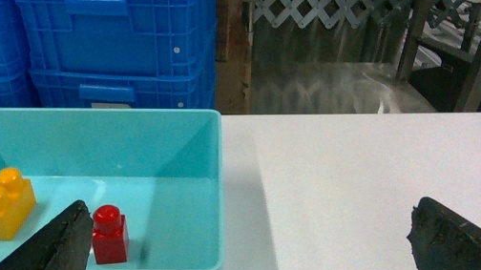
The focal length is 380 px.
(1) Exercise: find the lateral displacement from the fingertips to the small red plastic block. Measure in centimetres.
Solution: Maybe 11.0 cm left.
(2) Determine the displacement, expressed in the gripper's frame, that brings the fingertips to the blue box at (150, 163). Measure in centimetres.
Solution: Go 9.4 cm left, 23.3 cm down and 32.2 cm forward.
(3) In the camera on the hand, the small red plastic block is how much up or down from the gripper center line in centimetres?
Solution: Shift 21.4 cm down to line up.
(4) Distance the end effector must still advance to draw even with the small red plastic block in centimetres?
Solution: 18.3 cm along the approach axis.
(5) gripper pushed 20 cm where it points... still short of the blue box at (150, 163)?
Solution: yes
